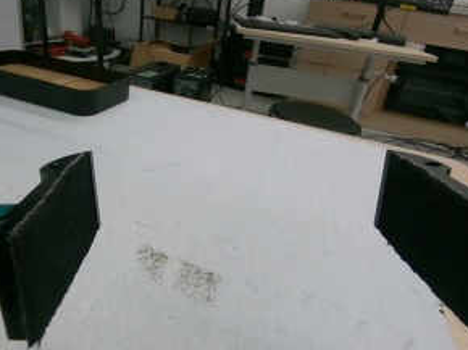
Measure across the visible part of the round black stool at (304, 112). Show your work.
Real span ≈ 30.5 cm
Edges: (272, 105), (360, 125)
Apparent span = √((360 − 272)² + (125 − 105)²) = 90 px
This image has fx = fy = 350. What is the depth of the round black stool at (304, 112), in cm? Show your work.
Distance = focal length × real span / apparent span = 350 × 30.5 / 90 = 118.6 cm
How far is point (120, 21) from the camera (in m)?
3.309
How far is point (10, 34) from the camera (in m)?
2.222
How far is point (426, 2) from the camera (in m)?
1.524
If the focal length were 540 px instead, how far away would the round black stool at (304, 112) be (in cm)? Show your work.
Distance = focal length × real span / apparent span = 540 × 30.5 / 90 = 183.0 cm
